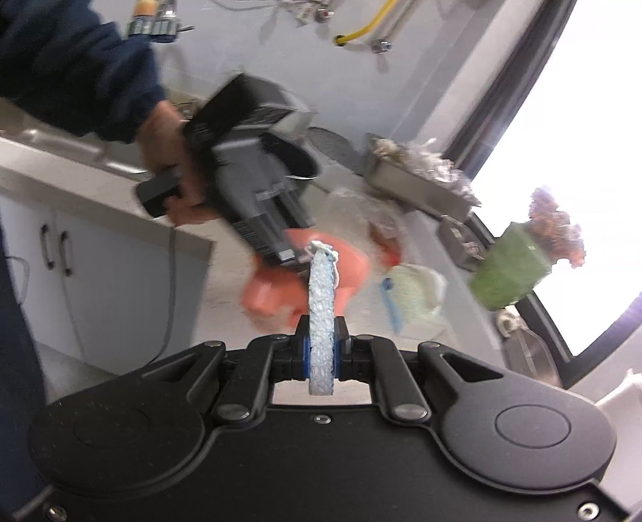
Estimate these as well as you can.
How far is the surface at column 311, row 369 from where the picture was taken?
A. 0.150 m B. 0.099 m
B
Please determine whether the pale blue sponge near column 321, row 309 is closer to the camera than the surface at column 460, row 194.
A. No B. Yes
B
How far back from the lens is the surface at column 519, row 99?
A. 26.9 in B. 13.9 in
A
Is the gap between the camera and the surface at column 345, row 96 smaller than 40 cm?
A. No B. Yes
A
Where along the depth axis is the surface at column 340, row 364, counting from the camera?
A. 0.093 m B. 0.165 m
A
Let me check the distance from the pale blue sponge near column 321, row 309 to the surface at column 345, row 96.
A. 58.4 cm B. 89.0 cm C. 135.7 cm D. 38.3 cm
B
